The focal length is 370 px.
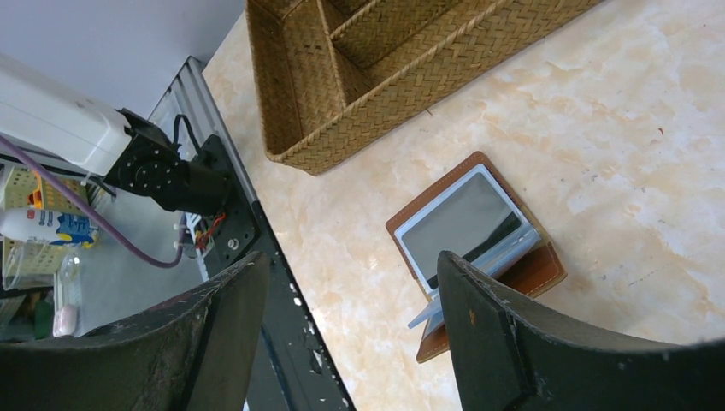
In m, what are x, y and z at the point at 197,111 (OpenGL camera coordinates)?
(-0.264, 0.154, -0.590)

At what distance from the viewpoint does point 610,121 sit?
25.1 cm

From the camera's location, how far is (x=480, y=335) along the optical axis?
0.099 metres

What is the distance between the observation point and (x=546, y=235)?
0.851 ft

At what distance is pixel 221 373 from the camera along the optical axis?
0.319 ft

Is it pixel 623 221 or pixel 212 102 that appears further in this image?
pixel 212 102

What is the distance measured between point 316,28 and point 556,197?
0.347 m

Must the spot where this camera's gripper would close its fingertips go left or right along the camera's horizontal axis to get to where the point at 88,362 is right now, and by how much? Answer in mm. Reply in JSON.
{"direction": "left", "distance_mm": 33}

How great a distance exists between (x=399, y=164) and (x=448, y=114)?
0.062m

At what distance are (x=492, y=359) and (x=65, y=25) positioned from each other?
70.7cm

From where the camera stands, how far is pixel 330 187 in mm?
391

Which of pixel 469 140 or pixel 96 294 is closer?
pixel 469 140

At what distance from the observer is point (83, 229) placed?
2.276 ft

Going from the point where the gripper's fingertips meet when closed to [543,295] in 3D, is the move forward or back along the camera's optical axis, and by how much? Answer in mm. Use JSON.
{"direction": "forward", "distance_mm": 105}

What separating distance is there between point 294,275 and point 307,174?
0.112 metres

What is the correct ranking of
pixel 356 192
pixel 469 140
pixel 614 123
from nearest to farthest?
pixel 614 123
pixel 469 140
pixel 356 192

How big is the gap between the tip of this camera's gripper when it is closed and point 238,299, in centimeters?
5.1

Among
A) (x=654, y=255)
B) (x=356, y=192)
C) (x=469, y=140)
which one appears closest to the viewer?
(x=654, y=255)

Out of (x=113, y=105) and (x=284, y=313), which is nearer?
(x=284, y=313)

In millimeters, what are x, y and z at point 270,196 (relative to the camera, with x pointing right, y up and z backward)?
(-111, 14, -446)

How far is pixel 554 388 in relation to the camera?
0.203 feet

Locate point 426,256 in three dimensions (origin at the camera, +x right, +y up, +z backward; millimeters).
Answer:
(51, -39, -300)

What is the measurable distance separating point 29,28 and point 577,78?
69.0 cm

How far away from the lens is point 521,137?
28.4 centimetres

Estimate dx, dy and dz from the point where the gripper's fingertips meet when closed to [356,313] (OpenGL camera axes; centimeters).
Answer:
(-0.1, -7.7, -19.2)

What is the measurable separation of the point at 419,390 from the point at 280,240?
8.57 inches

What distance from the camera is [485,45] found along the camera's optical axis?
281 mm
